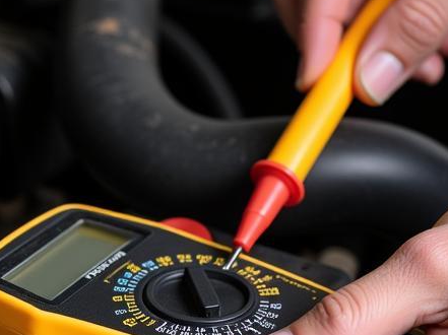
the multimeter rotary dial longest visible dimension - 3.9 centimetres.
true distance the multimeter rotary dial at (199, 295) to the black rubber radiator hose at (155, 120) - 13.2 centimetres.
